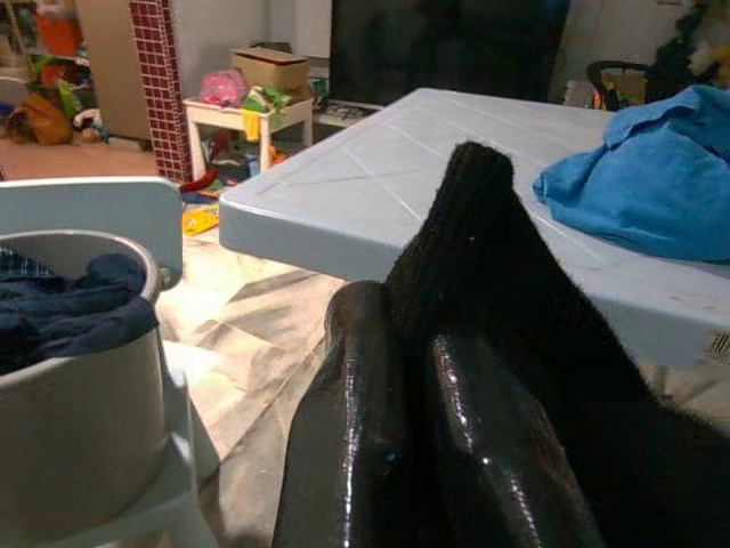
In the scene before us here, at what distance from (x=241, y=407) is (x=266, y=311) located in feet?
1.187

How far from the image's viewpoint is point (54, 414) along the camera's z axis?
1.379 feet

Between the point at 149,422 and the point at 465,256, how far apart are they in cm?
58.3

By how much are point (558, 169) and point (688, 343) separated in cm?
18.8

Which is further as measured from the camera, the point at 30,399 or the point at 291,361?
the point at 291,361

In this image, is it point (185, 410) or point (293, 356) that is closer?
point (185, 410)

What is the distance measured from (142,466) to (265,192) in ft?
1.303

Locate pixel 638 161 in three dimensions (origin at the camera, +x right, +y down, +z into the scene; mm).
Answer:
(214, -89, 365)

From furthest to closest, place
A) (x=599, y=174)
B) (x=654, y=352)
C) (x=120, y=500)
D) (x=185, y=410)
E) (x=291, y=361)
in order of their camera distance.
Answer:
(x=291, y=361) > (x=185, y=410) > (x=120, y=500) > (x=599, y=174) > (x=654, y=352)

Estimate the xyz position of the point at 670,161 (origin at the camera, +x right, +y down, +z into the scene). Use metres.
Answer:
(0.228, -0.084, 0.347)

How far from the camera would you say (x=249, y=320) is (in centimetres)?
133.9

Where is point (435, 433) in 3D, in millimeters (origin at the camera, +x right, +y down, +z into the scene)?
(9, 21, 62)

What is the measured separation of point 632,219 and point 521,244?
1.044 feet

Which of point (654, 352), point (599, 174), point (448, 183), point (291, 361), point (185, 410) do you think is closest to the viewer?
point (448, 183)

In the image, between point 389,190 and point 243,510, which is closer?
point 389,190

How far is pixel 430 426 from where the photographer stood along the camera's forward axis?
2.50 inches

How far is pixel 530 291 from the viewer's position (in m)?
0.096

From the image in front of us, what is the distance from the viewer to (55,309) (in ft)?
1.602

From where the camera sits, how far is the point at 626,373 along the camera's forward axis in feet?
0.365

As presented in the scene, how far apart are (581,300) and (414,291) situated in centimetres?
5.2

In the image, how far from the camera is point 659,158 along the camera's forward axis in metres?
0.353

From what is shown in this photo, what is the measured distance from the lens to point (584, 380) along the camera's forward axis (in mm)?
110

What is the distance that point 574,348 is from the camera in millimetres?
108
